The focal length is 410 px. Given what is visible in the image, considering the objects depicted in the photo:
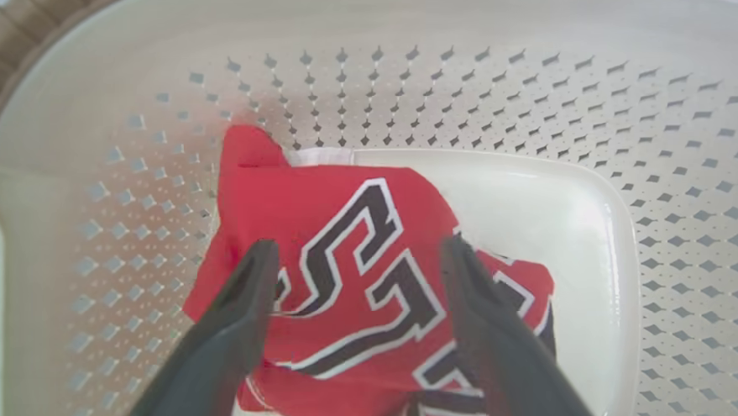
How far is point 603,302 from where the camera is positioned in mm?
253

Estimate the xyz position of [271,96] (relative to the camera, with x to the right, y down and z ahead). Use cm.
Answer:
(-4.1, -4.6, 17.6)

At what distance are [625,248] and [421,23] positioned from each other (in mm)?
201

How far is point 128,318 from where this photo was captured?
0.159 m

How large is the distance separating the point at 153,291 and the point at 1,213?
0.255ft

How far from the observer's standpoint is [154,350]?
0.172 m

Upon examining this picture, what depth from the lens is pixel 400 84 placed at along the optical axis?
6.89 inches

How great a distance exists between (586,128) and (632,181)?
58 millimetres

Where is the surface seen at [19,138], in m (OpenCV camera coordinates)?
(-0.089, -0.018, 0.104)

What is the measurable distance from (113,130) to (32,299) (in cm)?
5.6

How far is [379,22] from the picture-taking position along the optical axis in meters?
0.135

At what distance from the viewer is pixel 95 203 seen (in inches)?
5.41

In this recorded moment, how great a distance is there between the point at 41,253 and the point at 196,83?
0.073 meters

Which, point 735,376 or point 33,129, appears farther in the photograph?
point 735,376

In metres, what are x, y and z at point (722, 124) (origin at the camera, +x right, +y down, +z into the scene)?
(0.147, -0.035, 0.170)

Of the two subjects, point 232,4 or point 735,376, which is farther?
point 735,376

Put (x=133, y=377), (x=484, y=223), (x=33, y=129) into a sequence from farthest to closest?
1. (x=484, y=223)
2. (x=133, y=377)
3. (x=33, y=129)

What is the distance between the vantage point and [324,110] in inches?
7.69

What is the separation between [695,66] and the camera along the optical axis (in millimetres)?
144

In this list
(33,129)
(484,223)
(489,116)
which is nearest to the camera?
(33,129)

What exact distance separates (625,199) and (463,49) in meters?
0.161

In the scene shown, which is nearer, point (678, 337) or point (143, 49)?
point (143, 49)

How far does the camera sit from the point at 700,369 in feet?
0.682
